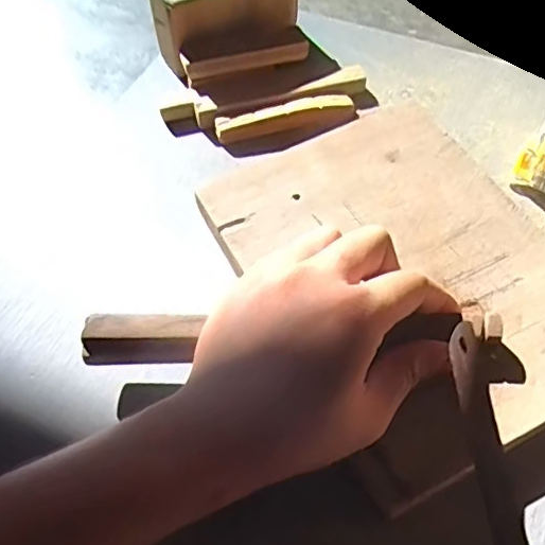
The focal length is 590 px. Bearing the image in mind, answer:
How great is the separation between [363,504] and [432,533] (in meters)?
0.034

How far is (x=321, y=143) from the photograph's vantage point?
0.379 m

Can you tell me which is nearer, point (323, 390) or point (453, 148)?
point (323, 390)

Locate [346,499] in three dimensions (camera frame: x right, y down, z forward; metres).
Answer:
(0.034, 0.104, 0.260)

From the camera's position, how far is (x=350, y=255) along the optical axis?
26.1cm

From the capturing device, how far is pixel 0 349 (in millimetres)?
328

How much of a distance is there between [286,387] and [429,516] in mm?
95

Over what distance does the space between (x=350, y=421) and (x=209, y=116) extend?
0.826ft

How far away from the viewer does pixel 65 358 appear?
323mm

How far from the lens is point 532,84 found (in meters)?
0.435

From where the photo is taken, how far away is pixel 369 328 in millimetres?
235

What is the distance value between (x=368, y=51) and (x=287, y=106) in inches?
3.48

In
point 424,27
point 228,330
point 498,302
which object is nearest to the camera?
point 228,330

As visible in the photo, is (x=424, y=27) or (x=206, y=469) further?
(x=424, y=27)

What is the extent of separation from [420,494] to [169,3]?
13.25 inches

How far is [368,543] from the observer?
254mm

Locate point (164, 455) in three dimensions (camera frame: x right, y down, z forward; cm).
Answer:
(-4.5, 7.7, 24.4)

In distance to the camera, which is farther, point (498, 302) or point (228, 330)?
point (498, 302)

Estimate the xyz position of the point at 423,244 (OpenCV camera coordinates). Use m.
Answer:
(0.085, -0.015, 0.332)

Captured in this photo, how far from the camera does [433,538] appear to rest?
253 millimetres

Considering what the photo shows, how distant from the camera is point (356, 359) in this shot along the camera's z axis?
235 mm

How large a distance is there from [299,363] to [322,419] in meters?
0.025

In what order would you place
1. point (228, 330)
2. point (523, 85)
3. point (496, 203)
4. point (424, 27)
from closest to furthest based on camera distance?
point (228, 330) → point (496, 203) → point (523, 85) → point (424, 27)
